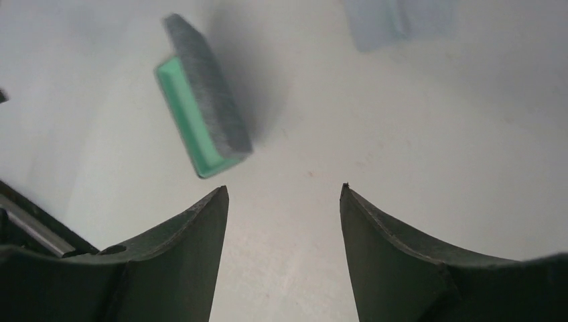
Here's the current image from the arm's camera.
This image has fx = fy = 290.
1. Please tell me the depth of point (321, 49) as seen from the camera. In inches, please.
13.3
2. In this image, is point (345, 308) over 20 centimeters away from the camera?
yes
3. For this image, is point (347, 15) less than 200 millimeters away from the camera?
no
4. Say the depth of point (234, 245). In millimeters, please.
368
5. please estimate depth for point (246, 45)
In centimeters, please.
36.2
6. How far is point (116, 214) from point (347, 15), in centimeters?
40.8
